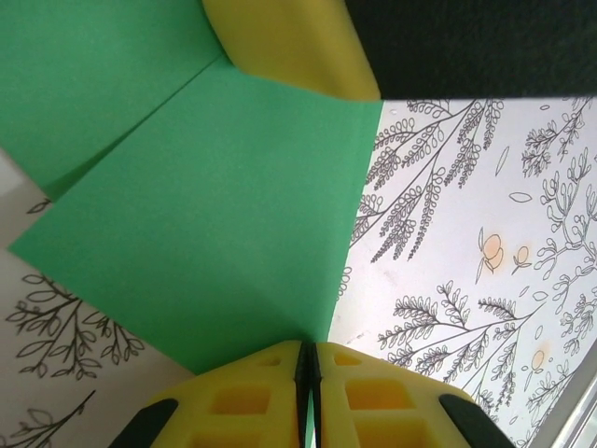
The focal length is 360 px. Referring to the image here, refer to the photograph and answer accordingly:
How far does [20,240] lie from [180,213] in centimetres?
2.7

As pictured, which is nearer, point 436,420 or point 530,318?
point 436,420

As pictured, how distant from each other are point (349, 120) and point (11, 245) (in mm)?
73

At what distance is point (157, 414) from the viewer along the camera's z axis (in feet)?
0.195

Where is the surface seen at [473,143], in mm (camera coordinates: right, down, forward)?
(53, -25, 113)

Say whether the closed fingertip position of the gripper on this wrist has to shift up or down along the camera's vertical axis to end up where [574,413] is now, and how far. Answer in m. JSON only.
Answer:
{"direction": "down", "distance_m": 0.064}

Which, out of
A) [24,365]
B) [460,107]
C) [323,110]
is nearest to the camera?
[24,365]

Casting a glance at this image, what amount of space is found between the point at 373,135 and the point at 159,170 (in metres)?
0.053

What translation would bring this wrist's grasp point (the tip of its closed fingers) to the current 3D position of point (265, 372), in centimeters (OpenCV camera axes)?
(-0.9, -0.4, -2.1)

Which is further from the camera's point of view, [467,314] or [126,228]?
[467,314]

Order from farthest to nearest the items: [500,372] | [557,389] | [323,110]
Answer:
[557,389] > [500,372] > [323,110]

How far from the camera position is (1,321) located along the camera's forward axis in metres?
0.062

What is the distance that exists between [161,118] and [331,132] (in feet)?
0.127

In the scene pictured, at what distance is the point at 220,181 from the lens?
0.250 ft

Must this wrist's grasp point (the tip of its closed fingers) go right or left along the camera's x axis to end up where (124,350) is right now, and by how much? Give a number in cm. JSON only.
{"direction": "left", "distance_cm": 3.8}

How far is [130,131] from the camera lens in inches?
2.62

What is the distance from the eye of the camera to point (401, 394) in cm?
6.7

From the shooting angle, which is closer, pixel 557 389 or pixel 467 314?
pixel 467 314

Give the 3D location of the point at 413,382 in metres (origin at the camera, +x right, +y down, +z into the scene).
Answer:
(0.021, 0.030, 0.068)

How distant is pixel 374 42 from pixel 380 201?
2.35 inches

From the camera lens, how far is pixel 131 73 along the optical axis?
0.213 ft

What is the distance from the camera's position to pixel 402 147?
0.099m

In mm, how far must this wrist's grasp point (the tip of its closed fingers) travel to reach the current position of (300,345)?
10

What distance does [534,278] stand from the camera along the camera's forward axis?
0.144 metres

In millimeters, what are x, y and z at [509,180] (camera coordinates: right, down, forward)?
(72, -15, 125)

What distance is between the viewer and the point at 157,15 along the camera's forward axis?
0.065 metres

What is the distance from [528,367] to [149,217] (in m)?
0.164
